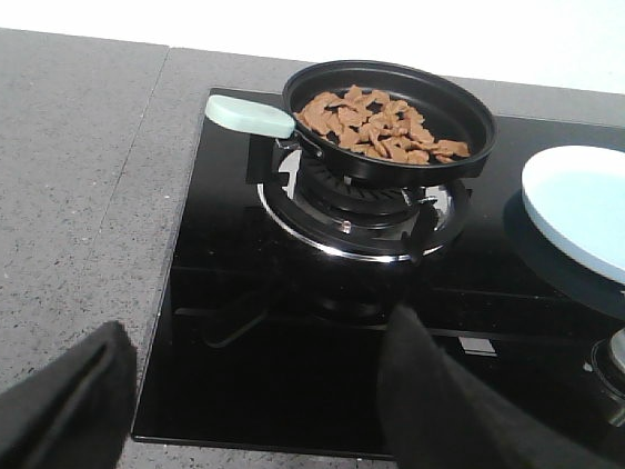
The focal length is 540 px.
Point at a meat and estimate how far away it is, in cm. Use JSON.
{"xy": [372, 125], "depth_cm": 42.8}
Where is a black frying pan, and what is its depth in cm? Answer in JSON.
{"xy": [455, 116], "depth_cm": 45.2}
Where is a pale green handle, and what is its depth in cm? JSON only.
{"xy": [233, 113], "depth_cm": 32.2}
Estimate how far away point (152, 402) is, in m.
0.311
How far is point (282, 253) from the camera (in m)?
0.414
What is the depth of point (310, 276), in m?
0.399
